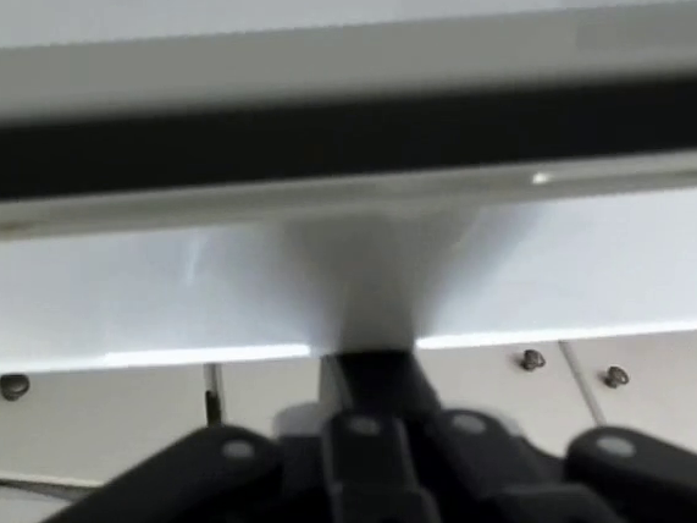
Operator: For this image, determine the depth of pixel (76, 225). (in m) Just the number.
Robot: 0.119
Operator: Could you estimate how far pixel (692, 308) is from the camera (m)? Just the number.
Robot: 0.156
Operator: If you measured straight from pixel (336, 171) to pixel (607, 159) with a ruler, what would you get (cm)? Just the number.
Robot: 3.6
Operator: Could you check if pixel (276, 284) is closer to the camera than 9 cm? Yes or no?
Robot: No.
